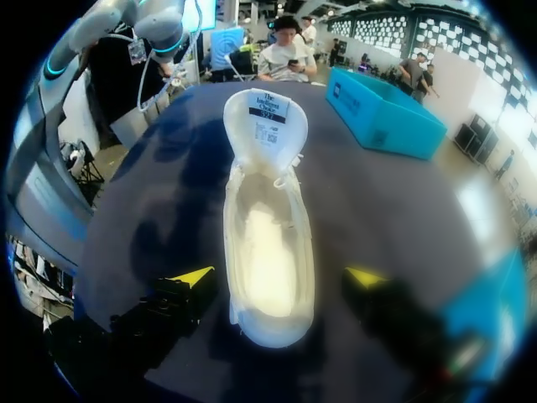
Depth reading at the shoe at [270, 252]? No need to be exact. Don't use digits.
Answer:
two hundred twelve millimetres
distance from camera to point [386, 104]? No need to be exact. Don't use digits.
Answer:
two hundred ninety-one millimetres
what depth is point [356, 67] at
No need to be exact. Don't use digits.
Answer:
four thousand eight hundred sixty-four millimetres
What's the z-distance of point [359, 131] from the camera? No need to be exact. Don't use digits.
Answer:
four hundred one millimetres
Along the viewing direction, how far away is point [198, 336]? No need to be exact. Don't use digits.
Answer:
one hundred fifty-four millimetres
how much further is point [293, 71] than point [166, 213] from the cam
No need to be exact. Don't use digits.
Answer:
eight hundred sixty-five millimetres
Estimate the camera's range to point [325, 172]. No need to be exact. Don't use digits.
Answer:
three hundred twenty-eight millimetres
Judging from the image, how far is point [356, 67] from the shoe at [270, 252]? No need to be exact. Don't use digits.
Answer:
seven thousand eight hundred eighty-one millimetres
